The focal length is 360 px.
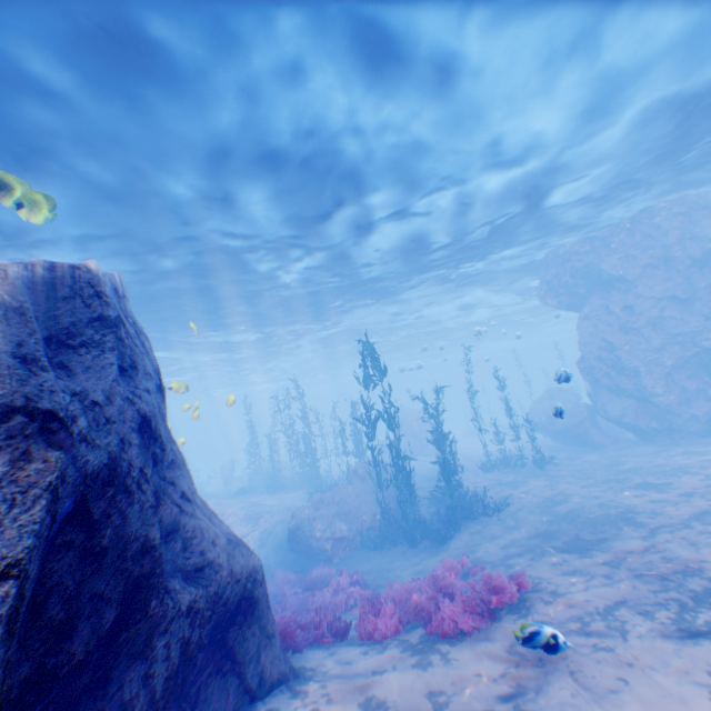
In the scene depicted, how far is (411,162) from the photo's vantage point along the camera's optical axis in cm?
1310

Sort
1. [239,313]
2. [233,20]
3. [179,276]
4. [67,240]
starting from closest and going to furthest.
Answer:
[233,20]
[67,240]
[179,276]
[239,313]

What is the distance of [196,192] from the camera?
1255 cm

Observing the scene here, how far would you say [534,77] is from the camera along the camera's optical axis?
34.4 feet

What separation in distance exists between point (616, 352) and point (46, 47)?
25046mm

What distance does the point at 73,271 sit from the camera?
4023 mm

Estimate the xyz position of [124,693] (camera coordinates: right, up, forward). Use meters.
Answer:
(-2.05, -3.01, 3.16)

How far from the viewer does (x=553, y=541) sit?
9828mm

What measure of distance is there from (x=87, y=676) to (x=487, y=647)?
5.51m

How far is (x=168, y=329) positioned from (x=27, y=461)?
25.5 meters

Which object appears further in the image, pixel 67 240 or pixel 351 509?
pixel 351 509

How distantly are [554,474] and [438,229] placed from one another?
13.0m

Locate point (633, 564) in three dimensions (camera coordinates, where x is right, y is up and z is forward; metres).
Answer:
(5.74, -4.32, 7.34)

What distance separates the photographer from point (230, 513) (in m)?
20.5

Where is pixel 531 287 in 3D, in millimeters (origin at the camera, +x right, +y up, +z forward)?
(15664, 6078, 31625)

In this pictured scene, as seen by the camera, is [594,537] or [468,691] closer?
[468,691]

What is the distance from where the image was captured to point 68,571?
107 inches

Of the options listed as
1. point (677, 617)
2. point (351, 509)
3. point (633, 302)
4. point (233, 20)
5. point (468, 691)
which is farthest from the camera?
point (633, 302)

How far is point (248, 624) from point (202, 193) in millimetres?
12850

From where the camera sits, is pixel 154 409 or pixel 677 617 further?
pixel 677 617

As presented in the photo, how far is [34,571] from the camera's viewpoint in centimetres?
211

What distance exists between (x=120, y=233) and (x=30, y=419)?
567 inches

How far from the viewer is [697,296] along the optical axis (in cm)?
1816
